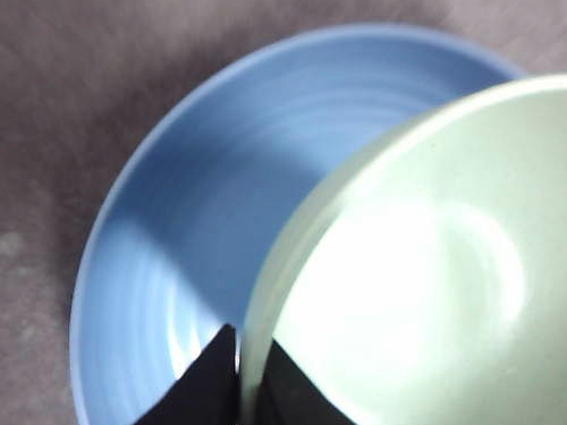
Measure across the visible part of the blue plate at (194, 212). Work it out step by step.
Actual span ≈ 15.0 cm
Edges: (70, 340), (416, 28)
Span in the image = √((416 − 70)² + (340 − 28)²) = 466 px
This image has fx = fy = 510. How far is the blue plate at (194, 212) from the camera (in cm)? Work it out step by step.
Distance from the camera = focal length × actual span / span in the image = 510 × 15.0 / 466 = 16.4 cm
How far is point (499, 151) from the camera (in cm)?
12.4
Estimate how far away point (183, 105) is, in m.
0.157
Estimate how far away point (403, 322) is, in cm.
14.5
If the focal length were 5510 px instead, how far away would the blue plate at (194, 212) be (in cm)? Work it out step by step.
Distance from the camera = focal length × actual span / span in the image = 5510 × 15.0 / 466 = 177.4 cm
